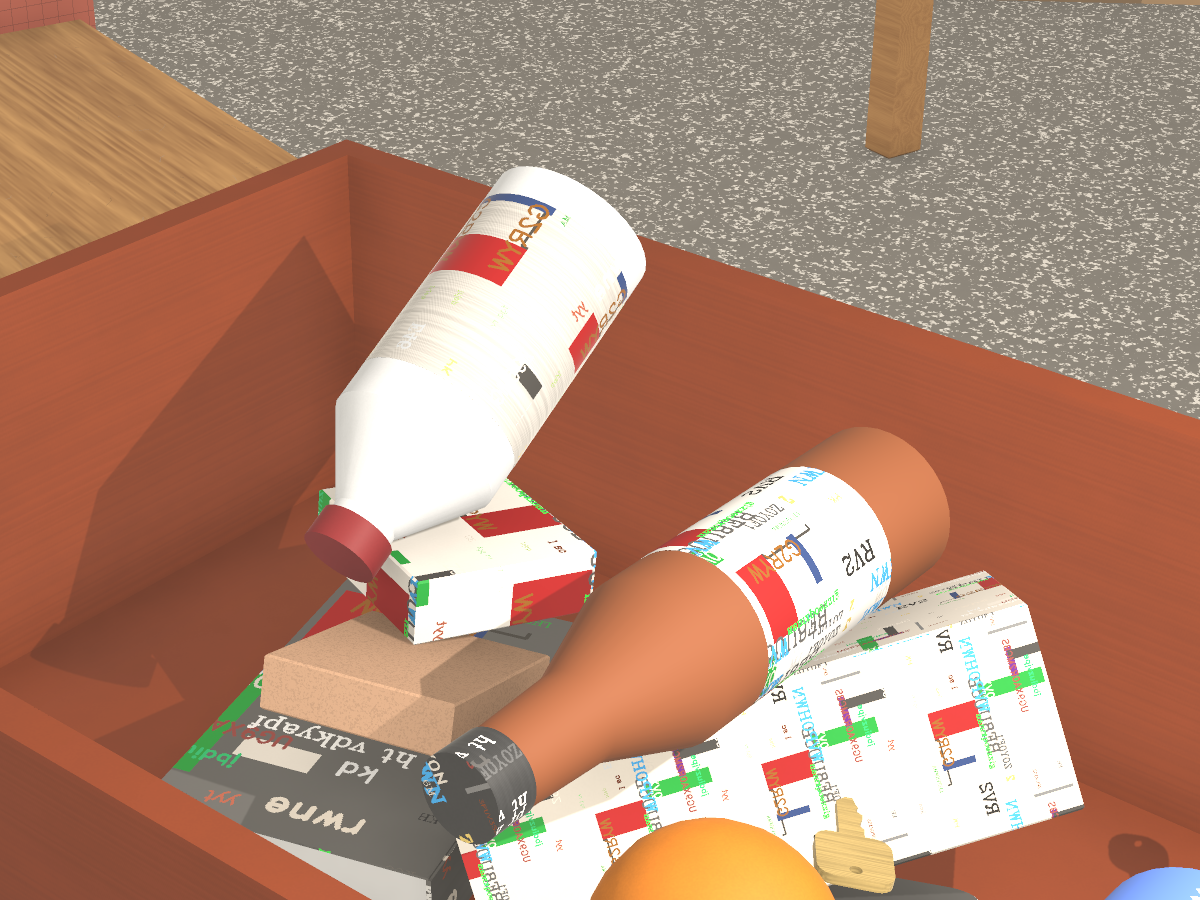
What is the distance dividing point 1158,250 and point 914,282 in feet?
1.145

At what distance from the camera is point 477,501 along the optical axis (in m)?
0.849

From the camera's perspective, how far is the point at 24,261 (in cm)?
134.3

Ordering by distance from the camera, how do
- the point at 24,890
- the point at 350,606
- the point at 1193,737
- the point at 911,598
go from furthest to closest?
the point at 350,606
the point at 1193,737
the point at 911,598
the point at 24,890

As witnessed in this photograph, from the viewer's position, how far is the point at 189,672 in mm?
971

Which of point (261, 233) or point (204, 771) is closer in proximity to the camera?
point (204, 771)

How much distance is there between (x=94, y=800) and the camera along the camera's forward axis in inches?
24.99

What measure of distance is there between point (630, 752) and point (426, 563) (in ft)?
0.545

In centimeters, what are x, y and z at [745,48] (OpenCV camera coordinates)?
(23.2, -64.1, 362.0)

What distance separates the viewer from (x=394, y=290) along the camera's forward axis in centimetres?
105.9

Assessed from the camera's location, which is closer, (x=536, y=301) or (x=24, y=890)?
(x=24, y=890)

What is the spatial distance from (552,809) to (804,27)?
121.44 inches

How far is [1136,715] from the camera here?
0.883 meters

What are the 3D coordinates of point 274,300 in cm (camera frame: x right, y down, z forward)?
(-14.9, -6.8, 103.6)

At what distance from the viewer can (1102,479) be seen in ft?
2.792

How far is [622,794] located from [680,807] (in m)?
0.020

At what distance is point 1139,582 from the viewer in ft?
2.816
